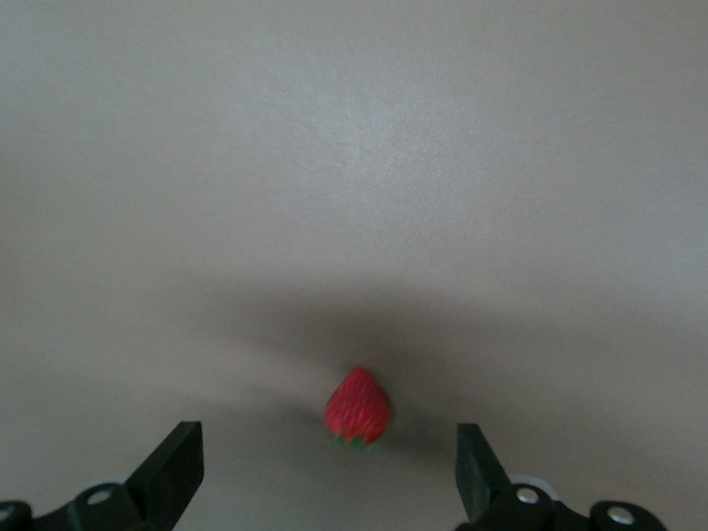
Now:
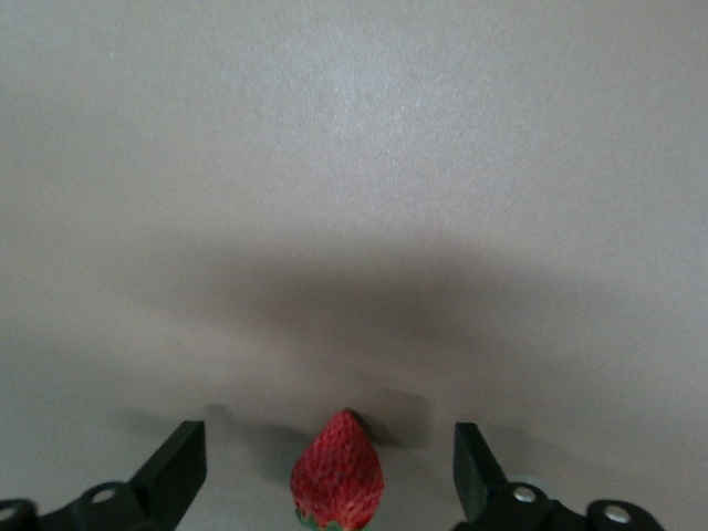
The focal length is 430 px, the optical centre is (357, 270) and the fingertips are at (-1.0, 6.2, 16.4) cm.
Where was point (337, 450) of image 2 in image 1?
[356, 391]
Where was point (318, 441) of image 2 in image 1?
[341, 386]
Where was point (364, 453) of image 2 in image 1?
[374, 391]
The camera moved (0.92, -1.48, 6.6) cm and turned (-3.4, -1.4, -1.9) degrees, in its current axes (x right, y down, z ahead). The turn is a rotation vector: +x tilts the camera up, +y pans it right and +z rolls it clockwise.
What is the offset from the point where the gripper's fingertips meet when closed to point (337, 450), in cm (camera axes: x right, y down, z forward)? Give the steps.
In image 1: (356, 391)
Lens distortion: small
Corrected for the turn = (356, 391) rotated by (3.4, 1.4, 1.9) degrees = (363, 364)
Shift in y = 364 - 450 = -86 px
Pixels from centre = 364 - 270 = 94 px
Depth = (focal length * move down - pixels from centre * move ahead) / shift = (430 * (-1.48) - 94 * 6.6) / (-86) = (-636.4 - 620.4) / (-86) = -1256.8 / (-86) = 14.6 cm
Right of the camera = (x - centre x) * depth / focal length = (337 - 357) * 14.6 / 430 = -0.7 cm
Down from the camera = (y - centre y) * depth / focal length = (450 - 270) * 14.6 / 430 = 6.1 cm
Offset = (right, down, depth) - fingertips = (-0.7, 6.1, 14.6) - (-1.0, 6.2, 16.4) = (0.3, -0.1, -1.8) cm
Between the fingers? yes
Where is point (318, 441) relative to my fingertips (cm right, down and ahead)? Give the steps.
In image 1: (341, 386)
Lens distortion: small
Corrected for the turn = (341, 386) rotated by (3.4, 1.4, 1.9) degrees = (348, 359)
Shift in y = 359 - 441 = -82 px
Pixels from centre = 359 - 270 = 89 px
Depth = (focal length * move down - pixels from centre * move ahead) / shift = (430 * (-1.48) - 89 * 6.6) / (-82) = (-636.4 - 587.4) / (-82) = -1223.8 / (-82) = 14.9 cm
Right of the camera = (x - centre x) * depth / focal length = (318 - 357) * 14.9 / 430 = -1.4 cm
Down from the camera = (y - centre y) * depth / focal length = (441 - 270) * 14.9 / 430 = 5.9 cm
Offset = (right, down, depth) - fingertips = (-1.4, 5.9, 14.9) - (-1.0, 6.2, 16.4) = (-0.4, -0.3, -1.5) cm
Between the fingers? yes
